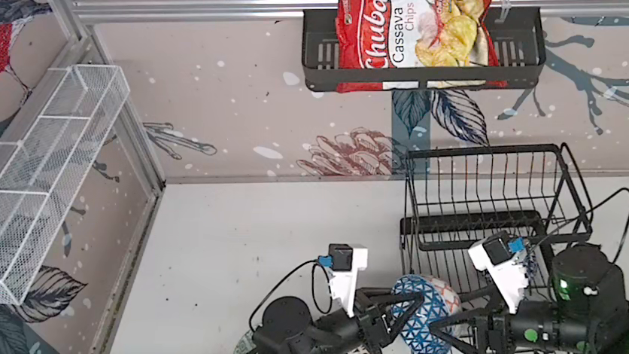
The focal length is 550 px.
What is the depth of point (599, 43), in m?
1.03
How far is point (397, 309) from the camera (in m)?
0.77
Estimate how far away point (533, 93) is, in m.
1.13
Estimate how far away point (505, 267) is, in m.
0.65
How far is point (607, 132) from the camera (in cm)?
120.0
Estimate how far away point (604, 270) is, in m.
0.57
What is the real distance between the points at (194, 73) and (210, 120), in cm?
11.8
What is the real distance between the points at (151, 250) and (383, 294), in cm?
60.2
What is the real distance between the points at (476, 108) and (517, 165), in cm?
27.5
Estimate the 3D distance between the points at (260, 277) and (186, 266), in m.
0.16
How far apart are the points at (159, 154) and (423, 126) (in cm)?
59.1
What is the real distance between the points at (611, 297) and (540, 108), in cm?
67.5
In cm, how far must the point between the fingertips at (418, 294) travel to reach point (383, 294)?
4.9
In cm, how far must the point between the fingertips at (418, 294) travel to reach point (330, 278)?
13.2
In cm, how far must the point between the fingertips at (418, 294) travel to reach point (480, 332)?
14.4
